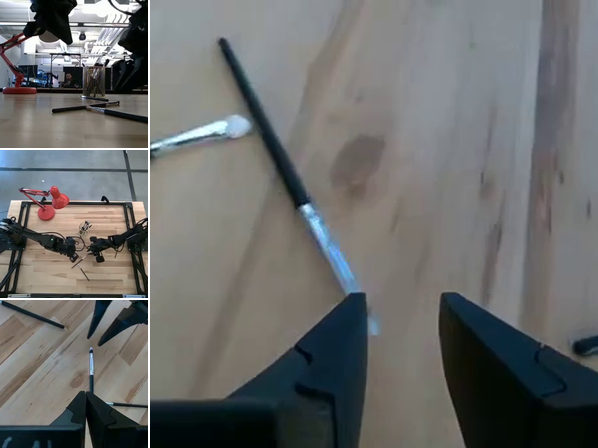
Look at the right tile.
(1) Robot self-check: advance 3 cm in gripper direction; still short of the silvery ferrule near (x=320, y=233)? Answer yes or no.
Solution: Yes
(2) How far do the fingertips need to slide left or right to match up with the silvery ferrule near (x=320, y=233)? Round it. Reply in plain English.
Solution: The side offset from the fingertips to the silvery ferrule near (x=320, y=233) works out to 0.03 m left.
